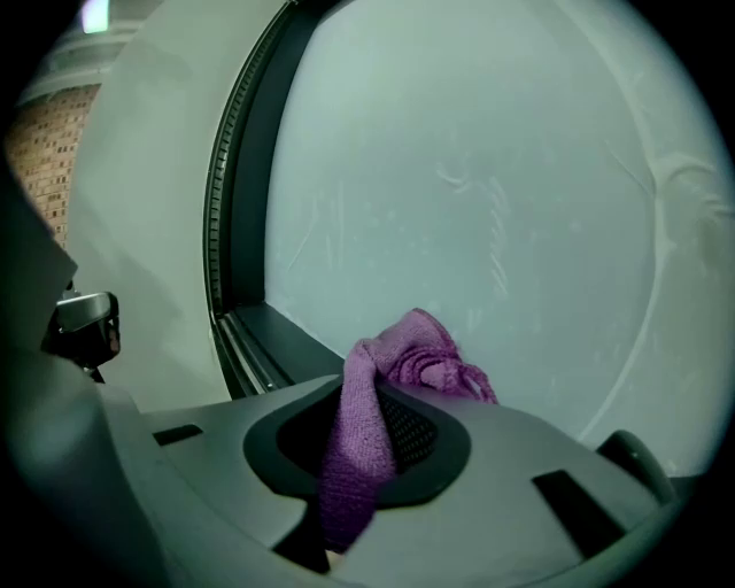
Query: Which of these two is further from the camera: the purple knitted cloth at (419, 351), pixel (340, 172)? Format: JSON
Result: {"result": "pixel (340, 172)"}
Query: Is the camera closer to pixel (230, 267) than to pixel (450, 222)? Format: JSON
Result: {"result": false}
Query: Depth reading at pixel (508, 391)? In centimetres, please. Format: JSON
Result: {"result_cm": 7.8}
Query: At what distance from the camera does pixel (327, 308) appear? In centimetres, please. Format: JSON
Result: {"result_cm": 16.9}
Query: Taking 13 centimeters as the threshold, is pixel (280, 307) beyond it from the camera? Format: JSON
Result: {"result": true}
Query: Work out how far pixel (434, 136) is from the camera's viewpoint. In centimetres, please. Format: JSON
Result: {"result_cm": 8.5}
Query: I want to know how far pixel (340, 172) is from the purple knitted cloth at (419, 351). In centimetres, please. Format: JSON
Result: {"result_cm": 16.0}
